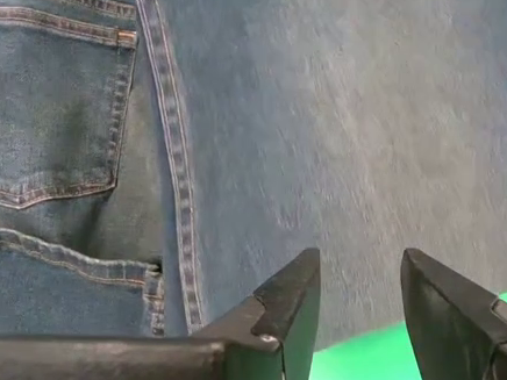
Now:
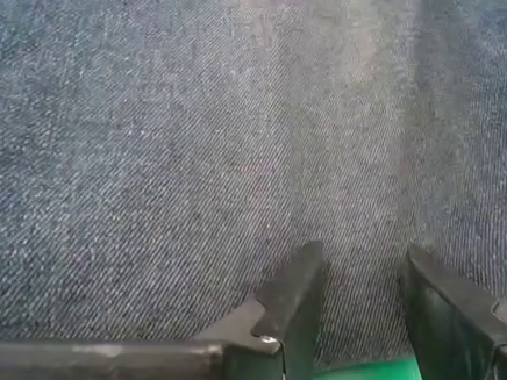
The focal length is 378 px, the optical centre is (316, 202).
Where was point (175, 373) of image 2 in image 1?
on the gripper
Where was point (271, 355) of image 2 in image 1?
on the gripper
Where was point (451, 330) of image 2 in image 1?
on the gripper
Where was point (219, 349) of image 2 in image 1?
on the gripper
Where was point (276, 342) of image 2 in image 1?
on the gripper
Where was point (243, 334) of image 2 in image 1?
on the gripper
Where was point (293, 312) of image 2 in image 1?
on the gripper
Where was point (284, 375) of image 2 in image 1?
on the gripper
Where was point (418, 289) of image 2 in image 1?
on the gripper
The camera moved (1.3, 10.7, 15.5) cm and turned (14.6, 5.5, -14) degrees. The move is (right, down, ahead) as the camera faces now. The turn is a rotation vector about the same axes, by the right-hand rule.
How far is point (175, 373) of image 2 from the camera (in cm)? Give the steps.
In image 1: it moves with the camera, so can't triangulate
Depth by eye ≈ 3.6 cm
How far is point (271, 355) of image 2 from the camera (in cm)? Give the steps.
In image 1: it moves with the camera, so can't triangulate
Depth by eye ≈ 5.3 cm
